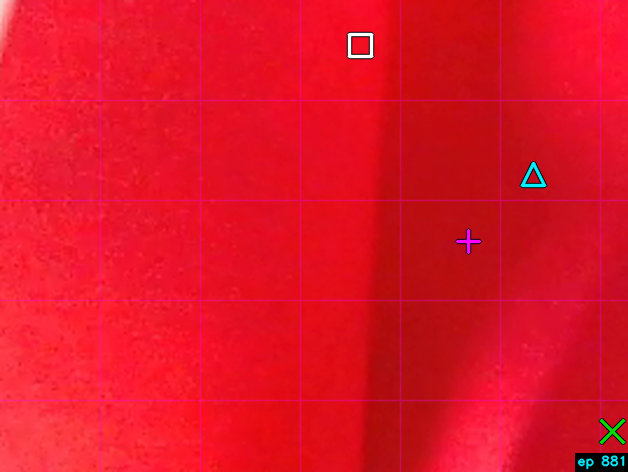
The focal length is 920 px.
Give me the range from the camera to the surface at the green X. Approx. 7.6 centimeters
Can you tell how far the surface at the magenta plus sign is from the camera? Approx. 8.8 centimeters
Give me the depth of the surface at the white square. Approx. 9.6 centimeters
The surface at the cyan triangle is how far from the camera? Approx. 8.0 centimeters
